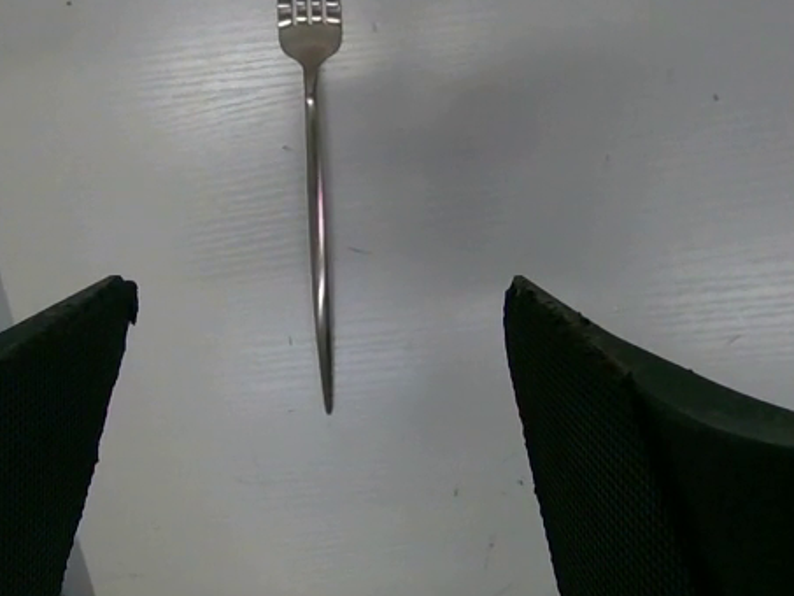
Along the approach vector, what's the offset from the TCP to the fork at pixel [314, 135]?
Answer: 5.3in
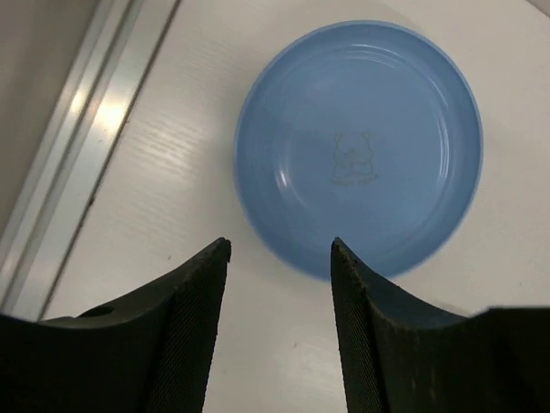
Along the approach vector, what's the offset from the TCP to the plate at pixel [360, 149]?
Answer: 5.4in
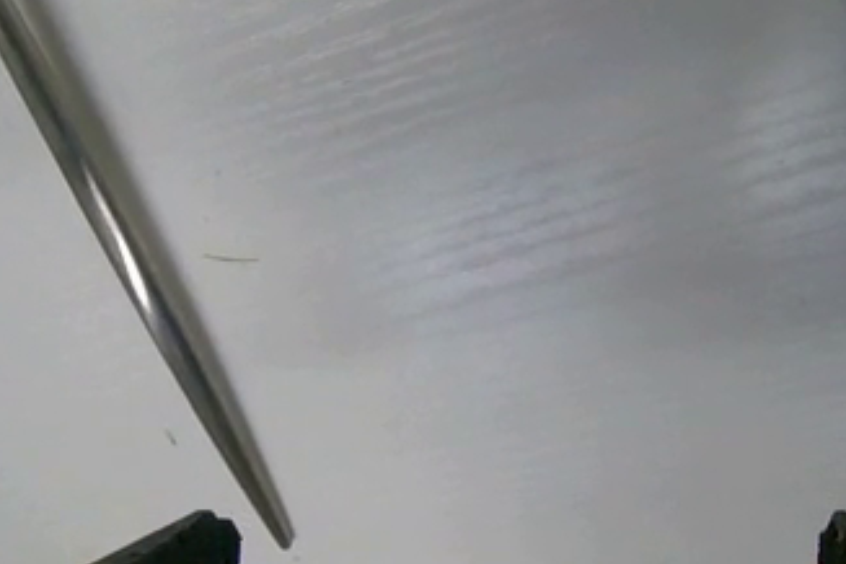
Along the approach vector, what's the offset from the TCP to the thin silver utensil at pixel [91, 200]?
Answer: 3.2in
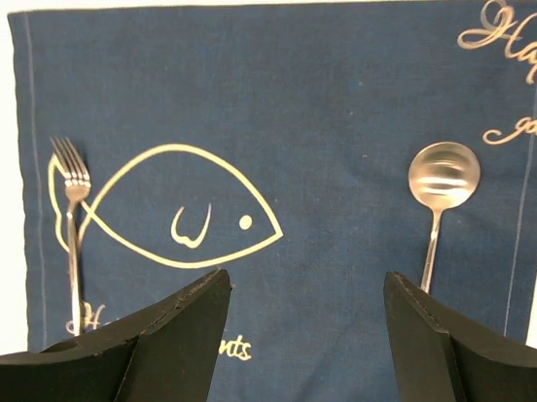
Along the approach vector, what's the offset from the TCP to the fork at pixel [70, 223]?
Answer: 6.0in
